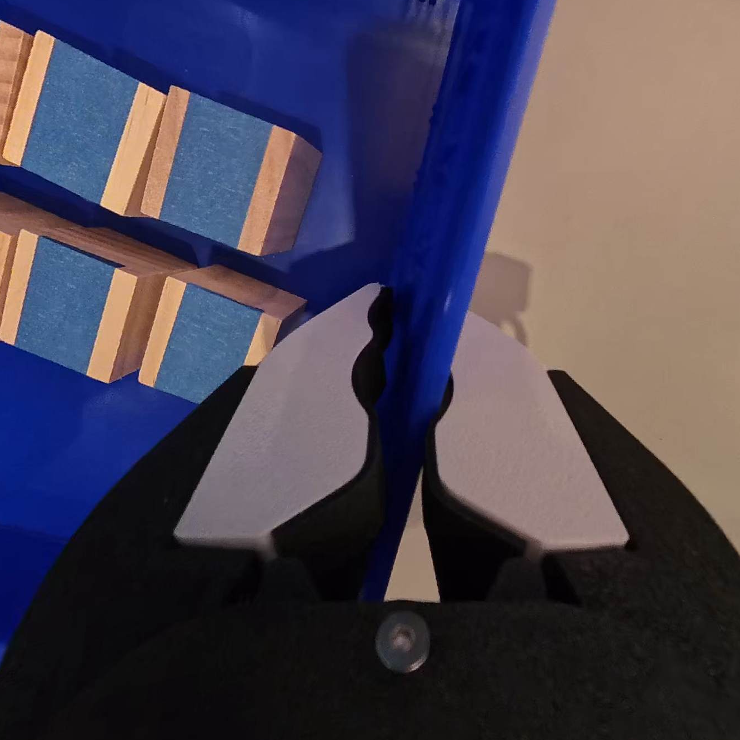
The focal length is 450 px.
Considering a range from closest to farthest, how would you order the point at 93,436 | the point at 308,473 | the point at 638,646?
the point at 638,646
the point at 308,473
the point at 93,436

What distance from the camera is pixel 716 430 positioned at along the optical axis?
0.608ft

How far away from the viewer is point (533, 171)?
0.522ft

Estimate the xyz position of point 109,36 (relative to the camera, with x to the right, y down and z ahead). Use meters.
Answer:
(-0.091, -0.118, 0.154)

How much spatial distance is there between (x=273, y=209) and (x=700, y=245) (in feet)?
0.528

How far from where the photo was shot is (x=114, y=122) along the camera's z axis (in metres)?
0.132

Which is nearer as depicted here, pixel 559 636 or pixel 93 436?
pixel 559 636

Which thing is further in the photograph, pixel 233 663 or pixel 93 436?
pixel 93 436

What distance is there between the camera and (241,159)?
0.433 feet

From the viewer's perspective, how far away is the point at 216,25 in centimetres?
15.0

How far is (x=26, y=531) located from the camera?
0.233 metres

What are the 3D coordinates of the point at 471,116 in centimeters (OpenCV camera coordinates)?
(2.1, -5.1, 8.3)

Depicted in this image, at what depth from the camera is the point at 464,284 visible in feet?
0.262

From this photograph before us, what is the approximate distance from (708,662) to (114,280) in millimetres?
164

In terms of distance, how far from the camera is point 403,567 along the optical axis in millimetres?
222

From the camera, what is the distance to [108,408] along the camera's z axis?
0.678 feet

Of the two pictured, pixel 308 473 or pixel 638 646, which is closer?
pixel 638 646

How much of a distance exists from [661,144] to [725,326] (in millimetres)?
78

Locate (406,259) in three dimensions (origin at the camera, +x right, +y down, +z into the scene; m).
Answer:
(0.012, -0.035, 0.135)

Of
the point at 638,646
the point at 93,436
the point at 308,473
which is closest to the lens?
the point at 638,646

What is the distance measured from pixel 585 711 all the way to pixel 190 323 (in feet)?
0.462

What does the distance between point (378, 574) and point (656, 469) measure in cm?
7.1

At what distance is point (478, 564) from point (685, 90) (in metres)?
0.179
